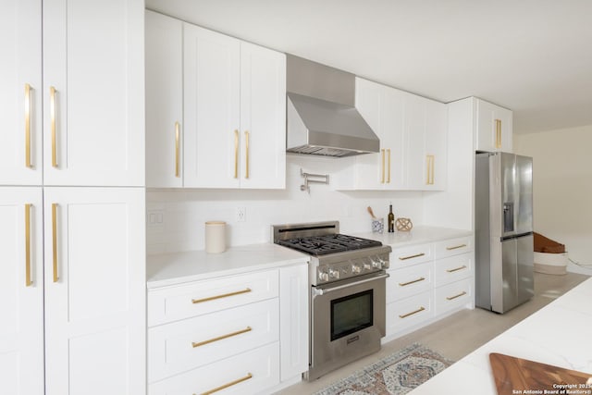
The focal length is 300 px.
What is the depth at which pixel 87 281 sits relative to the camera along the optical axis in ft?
4.39

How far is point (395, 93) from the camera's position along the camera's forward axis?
2.93 m

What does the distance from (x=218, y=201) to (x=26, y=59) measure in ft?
4.32

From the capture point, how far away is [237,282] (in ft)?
5.68

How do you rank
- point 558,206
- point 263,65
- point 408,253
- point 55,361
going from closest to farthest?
1. point 55,361
2. point 263,65
3. point 408,253
4. point 558,206

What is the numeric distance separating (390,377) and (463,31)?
2.36 metres

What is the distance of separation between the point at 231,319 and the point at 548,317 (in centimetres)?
145

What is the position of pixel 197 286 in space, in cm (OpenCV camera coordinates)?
(-53, 48, 161)

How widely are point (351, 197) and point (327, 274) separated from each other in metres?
1.23

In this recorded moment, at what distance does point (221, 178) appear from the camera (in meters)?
1.97

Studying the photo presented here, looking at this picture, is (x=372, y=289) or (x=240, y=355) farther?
(x=372, y=289)

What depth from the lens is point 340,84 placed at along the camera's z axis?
2.54 metres

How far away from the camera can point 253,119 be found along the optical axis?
6.84ft

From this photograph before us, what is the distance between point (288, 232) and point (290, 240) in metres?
0.07

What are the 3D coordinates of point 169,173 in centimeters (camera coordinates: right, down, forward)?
(-76, -14, 179)

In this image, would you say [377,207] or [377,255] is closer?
[377,255]

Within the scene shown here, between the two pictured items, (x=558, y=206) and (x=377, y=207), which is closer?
(x=377, y=207)

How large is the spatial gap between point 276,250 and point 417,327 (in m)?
1.66

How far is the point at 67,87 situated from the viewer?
1.29 meters

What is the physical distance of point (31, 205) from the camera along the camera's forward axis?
4.02ft

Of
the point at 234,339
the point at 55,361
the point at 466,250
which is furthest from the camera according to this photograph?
the point at 466,250

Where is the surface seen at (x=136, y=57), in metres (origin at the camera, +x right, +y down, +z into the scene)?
(-0.77, -0.67, 1.44)

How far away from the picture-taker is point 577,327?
3.28ft
